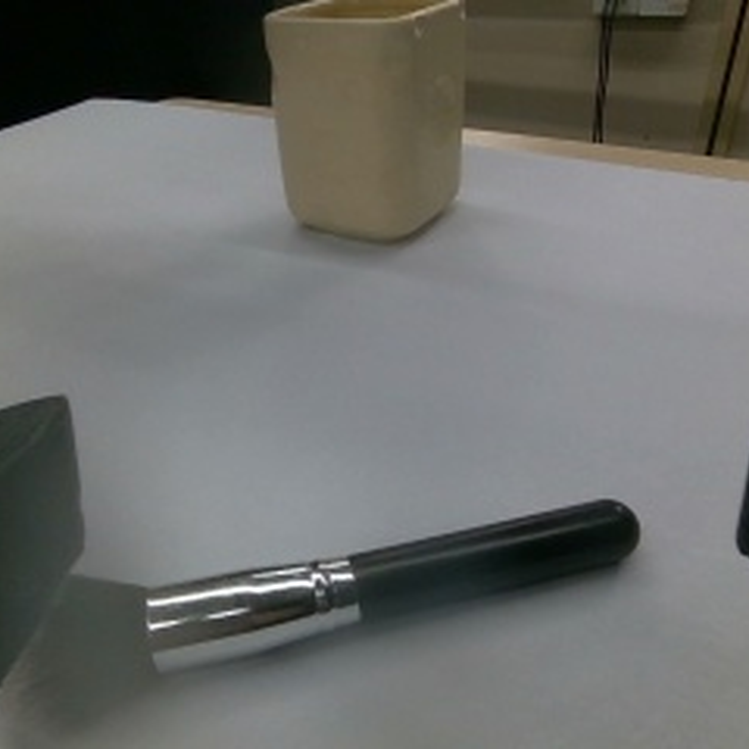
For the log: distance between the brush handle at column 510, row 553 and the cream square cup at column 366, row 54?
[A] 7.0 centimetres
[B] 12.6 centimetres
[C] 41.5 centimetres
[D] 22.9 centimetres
D
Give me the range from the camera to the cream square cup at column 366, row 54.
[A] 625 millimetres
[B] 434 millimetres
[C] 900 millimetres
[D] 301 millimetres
D
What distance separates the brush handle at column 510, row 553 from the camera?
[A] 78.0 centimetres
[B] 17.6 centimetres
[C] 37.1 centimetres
B
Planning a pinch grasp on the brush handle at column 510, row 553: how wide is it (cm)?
1.6 centimetres
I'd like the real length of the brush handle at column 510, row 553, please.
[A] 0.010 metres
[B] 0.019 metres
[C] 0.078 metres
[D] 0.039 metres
C
